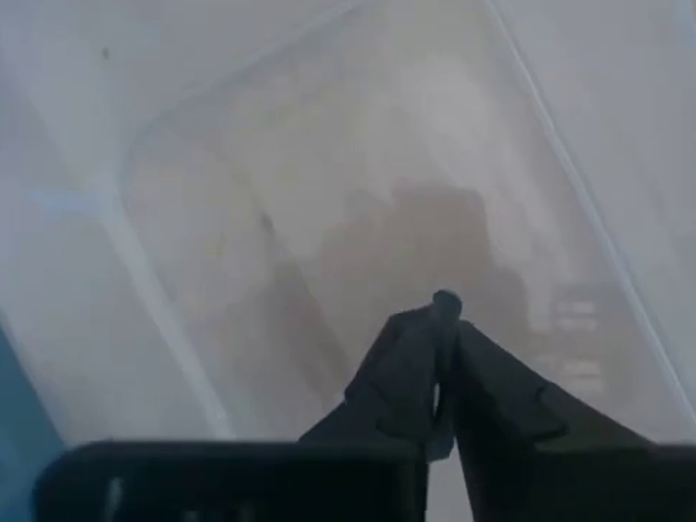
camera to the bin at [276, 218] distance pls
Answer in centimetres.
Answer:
12.9 centimetres
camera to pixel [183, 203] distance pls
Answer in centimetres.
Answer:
13.4 centimetres
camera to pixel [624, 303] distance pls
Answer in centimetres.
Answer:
11.3 centimetres
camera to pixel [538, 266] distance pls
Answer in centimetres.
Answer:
11.6 centimetres
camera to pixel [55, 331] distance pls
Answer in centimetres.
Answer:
14.5 centimetres
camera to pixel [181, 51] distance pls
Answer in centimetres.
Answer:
13.0 centimetres
